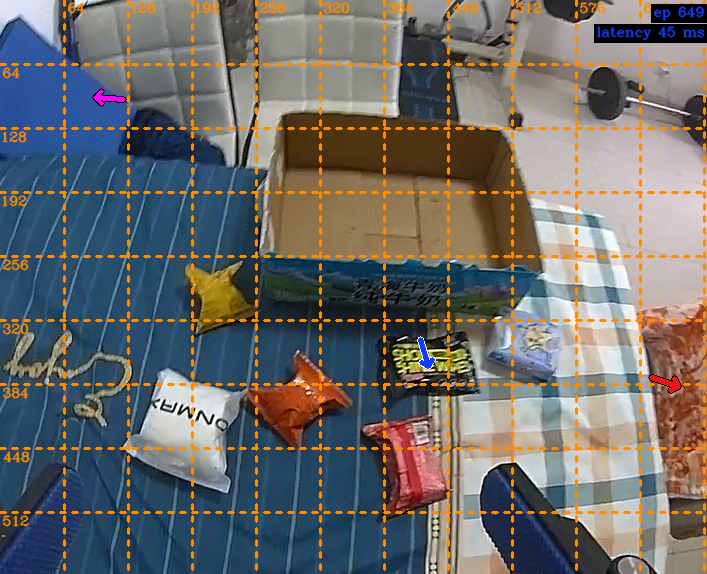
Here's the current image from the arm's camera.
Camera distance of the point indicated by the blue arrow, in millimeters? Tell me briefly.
Its depth is about 517mm.
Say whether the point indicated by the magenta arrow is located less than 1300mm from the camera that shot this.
Yes
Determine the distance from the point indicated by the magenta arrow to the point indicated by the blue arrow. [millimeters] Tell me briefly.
About 846mm apart.
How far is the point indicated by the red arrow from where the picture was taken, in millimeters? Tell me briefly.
It's about 674mm away.
